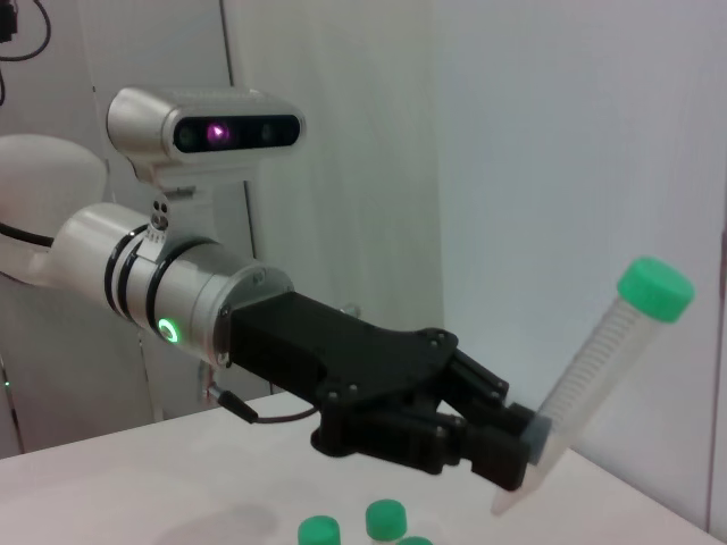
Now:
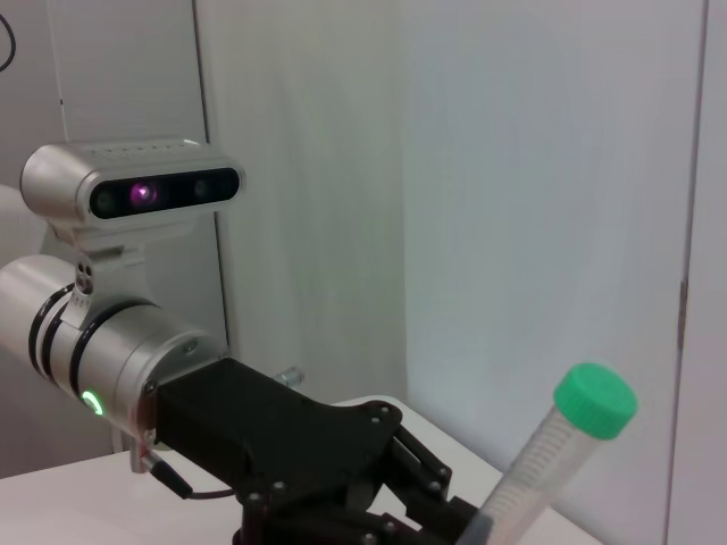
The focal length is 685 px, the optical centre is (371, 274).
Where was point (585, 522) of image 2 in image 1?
[626, 475]
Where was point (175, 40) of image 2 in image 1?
[202, 22]
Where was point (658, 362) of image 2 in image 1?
[699, 312]
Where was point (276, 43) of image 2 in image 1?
[303, 21]
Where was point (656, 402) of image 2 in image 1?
[697, 352]
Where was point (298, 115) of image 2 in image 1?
[326, 91]
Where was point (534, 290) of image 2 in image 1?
[572, 248]
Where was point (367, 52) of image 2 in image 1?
[395, 25]
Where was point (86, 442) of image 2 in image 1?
[127, 420]
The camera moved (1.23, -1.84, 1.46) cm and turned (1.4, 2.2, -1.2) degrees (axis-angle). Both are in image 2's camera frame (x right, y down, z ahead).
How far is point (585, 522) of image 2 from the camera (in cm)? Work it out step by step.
In image 1: (626, 475)
Lens distortion: small
Without the rotation = (626, 475) rotated by (-1.4, -2.2, 1.2) degrees = (594, 496)
Shift in y = 496 − 522 = -26 px
Pixels from centre = 496 − 274 = 222 px
Depth = (focal length × move down − pixels from centre × move ahead) ÷ shift = (685 × (-1.84) − 222 × 1.46) ÷ (-26) = (-1260.4 − 324.12) ÷ (-26) = -1584.52 ÷ (-26) = 60.9 cm
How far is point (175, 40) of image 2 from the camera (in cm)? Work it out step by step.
In image 1: (202, 22)
Lens distortion: small
Without the rotation = (202, 22) rotated by (-1.4, -2.2, 1.2) degrees = (181, 35)
Shift in x = 181 − 175 = 6 px, too small to triangulate
Depth by eye ≈ 197.8 cm
